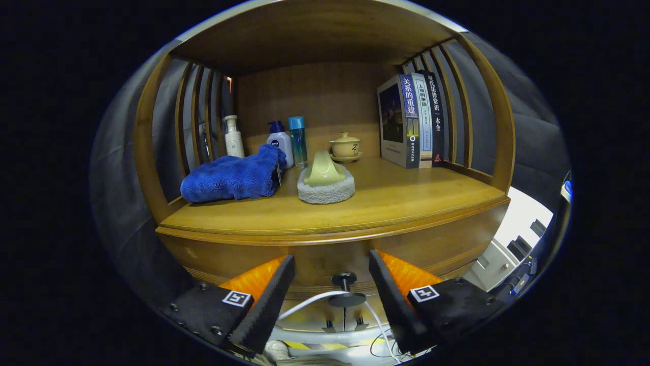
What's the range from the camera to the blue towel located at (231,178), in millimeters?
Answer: 206
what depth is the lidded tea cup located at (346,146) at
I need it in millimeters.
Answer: 397
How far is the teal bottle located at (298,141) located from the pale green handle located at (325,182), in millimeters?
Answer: 247
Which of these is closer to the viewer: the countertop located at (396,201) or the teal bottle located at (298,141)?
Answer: countertop
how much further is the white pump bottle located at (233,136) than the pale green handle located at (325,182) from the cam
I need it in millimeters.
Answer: 165
